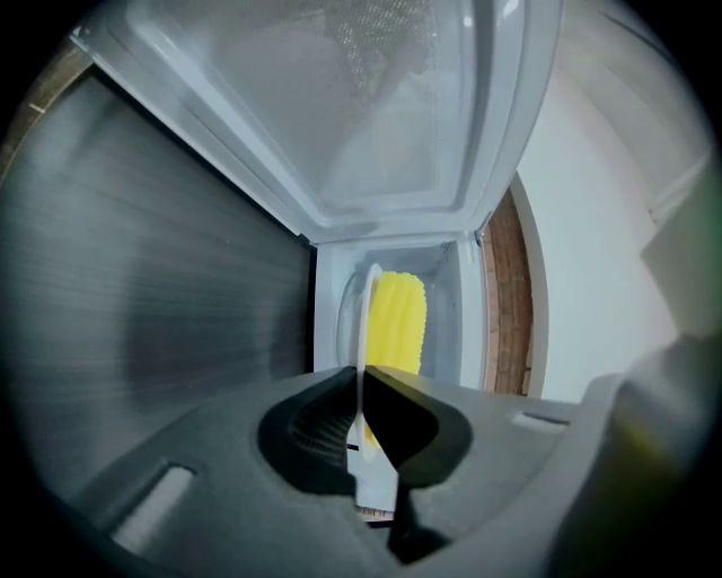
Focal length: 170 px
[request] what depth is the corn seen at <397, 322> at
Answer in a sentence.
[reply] The distance between the camera and the corn seen at <397, 322> comes out to 5.0 in.
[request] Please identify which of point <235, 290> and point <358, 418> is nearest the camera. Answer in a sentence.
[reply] Measured from the camera, the closer of point <235, 290> and point <358, 418> is point <358, 418>.
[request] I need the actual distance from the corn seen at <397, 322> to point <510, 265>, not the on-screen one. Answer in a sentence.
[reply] The 3D distance between the corn seen at <397, 322> and point <510, 265> comes to 29.6 in.
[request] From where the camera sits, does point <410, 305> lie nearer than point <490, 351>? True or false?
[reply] True.
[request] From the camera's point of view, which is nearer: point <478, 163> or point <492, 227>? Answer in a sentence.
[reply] Measured from the camera, the closer of point <478, 163> and point <492, 227> is point <478, 163>.
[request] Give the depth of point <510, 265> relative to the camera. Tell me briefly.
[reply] The distance between the lens and point <510, 265> is 22.6 in.
